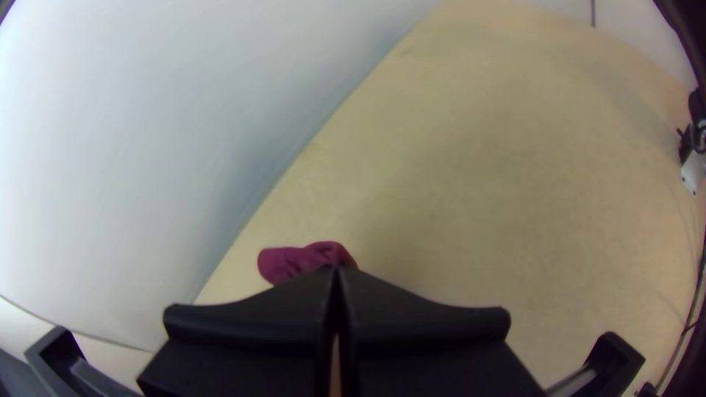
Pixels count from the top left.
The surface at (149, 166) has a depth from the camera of 433 millimeters.
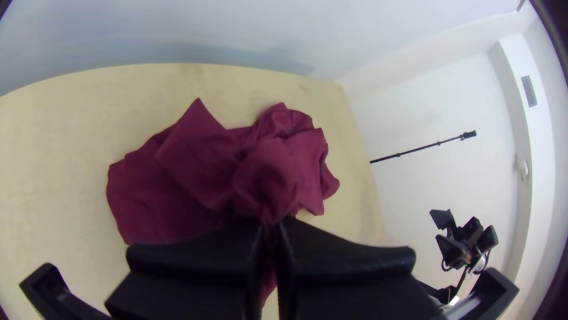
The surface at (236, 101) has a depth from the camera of 347 millimeters.
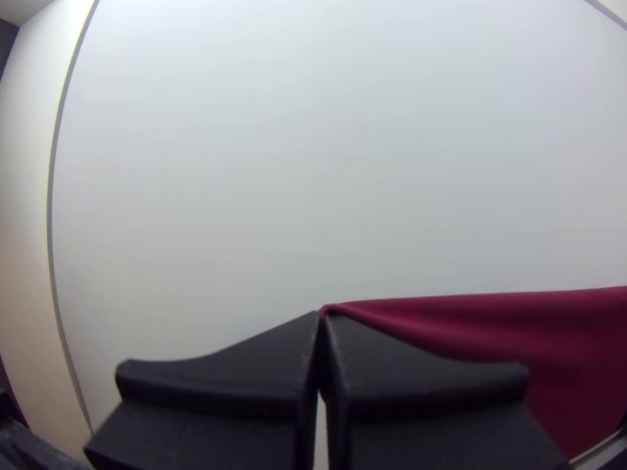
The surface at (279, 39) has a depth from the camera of 415 millimeters.
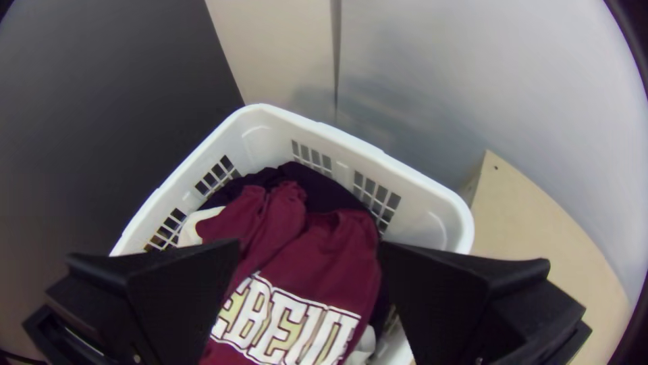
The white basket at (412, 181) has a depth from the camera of 271 millimeters.
